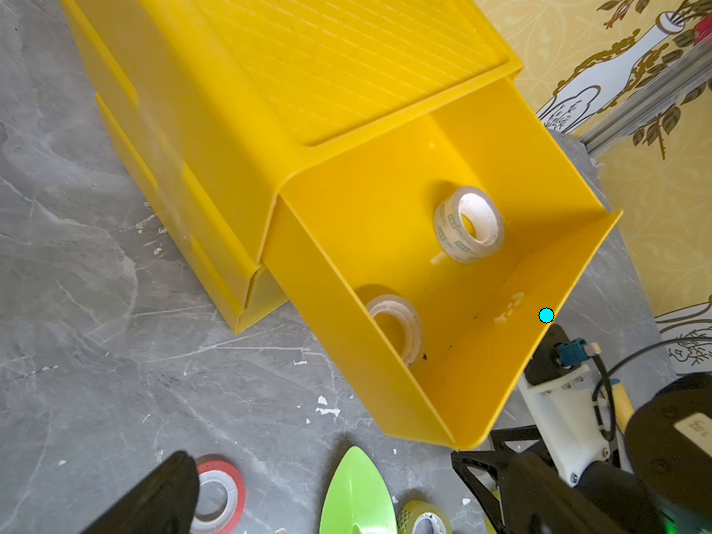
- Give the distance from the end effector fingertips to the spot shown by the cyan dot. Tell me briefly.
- 112 mm.
